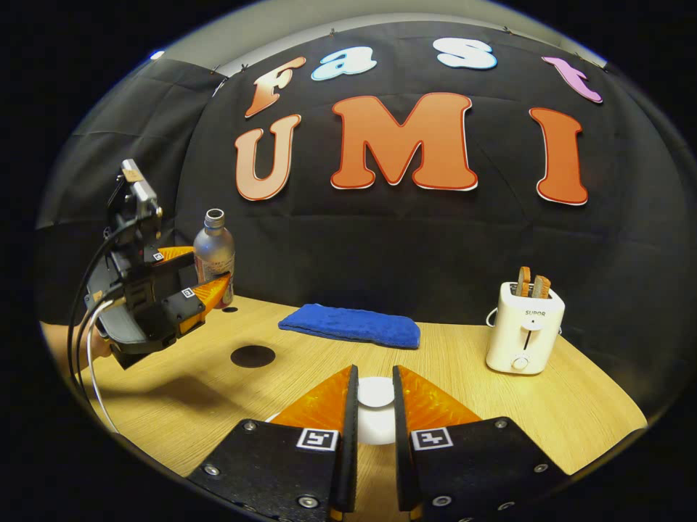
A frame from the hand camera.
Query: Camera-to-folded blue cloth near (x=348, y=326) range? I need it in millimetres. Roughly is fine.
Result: 514 mm
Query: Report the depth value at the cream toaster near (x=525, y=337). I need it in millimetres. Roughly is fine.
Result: 263 mm
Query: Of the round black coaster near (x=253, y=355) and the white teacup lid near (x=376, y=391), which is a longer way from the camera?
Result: the round black coaster
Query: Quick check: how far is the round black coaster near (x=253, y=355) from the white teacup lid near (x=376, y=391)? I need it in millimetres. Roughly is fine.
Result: 374 mm
